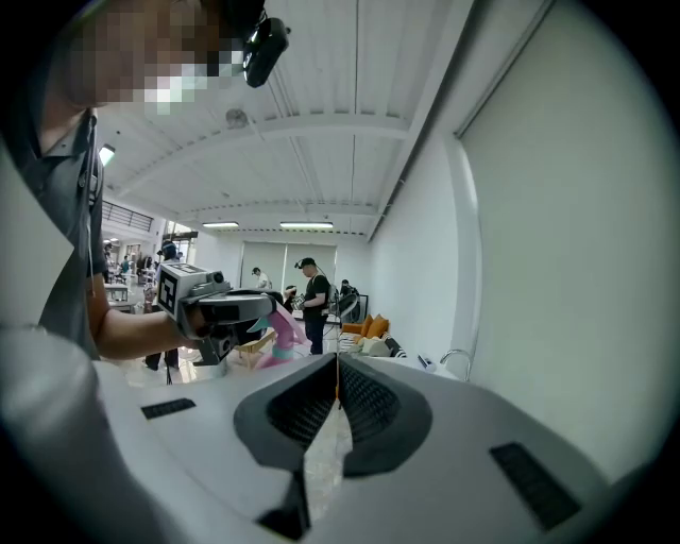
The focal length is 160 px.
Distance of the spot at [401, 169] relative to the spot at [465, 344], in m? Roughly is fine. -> 1.8 m
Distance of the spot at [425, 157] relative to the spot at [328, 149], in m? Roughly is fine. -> 1.1 m
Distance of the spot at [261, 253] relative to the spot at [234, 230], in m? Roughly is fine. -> 1.3 m
